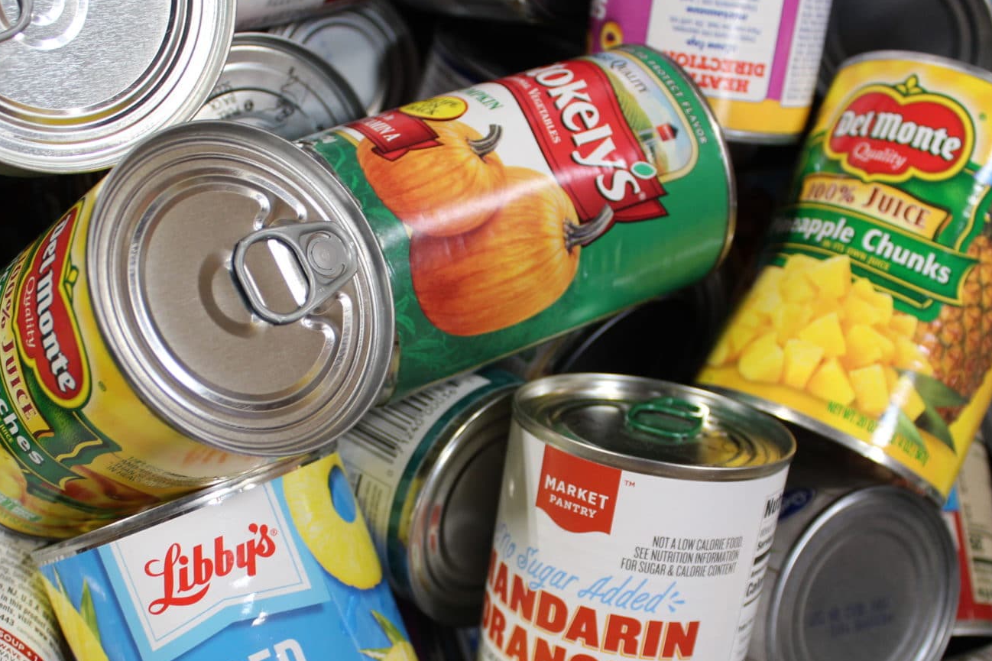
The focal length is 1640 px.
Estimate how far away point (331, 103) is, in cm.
47.3
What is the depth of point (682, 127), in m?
0.428
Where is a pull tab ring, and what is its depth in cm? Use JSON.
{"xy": [311, 261], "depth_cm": 36.3}
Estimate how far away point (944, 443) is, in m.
0.437
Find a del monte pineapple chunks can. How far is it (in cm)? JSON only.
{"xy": [906, 263], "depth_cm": 43.2}
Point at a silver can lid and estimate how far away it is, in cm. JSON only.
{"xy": [241, 288], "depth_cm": 35.7}
